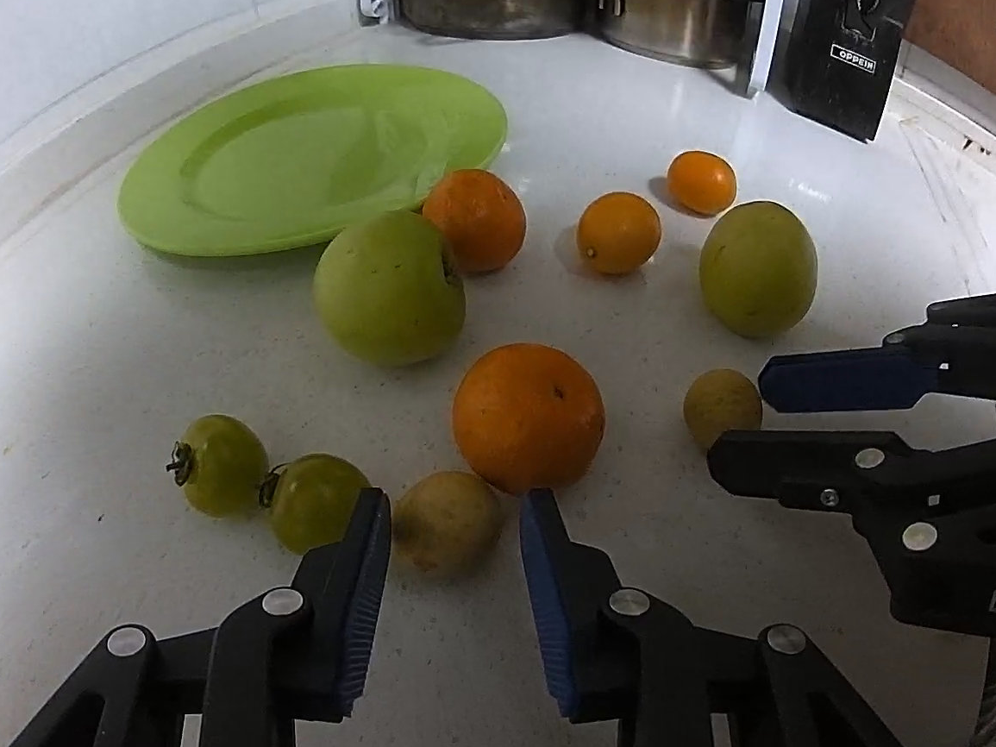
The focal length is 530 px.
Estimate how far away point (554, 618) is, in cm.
8.1
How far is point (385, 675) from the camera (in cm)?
11.8
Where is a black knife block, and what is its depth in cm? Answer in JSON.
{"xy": [827, 76], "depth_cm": 30.8}
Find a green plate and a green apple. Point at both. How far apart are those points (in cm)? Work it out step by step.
Green plate: at (285, 162), depth ≈ 27.2 cm
Green apple: at (385, 286), depth ≈ 15.1 cm
Difference across the image ≈ 11.9 cm
Depth difference = 27.2 − 15.1 = 12.1 cm
Distance = √(difference across the image² + depth difference²) = √(11.9² + 12.1²) = 17.0 cm
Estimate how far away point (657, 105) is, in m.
0.33
